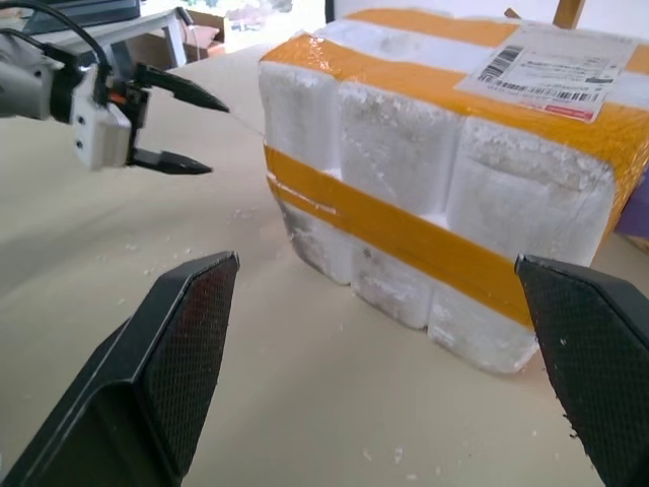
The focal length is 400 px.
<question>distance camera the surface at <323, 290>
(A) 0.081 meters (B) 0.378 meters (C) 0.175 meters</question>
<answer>B</answer>
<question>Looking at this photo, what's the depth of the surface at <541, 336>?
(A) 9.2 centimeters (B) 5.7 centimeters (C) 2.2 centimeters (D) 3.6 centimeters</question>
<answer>A</answer>
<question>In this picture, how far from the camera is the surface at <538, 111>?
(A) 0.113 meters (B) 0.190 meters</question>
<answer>B</answer>
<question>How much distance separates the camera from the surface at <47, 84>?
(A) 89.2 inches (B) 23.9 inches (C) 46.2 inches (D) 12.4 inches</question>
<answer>D</answer>
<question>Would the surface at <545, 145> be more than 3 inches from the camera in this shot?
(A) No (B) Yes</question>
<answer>B</answer>
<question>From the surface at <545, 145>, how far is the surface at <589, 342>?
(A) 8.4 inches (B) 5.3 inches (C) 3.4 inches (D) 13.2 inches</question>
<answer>B</answer>
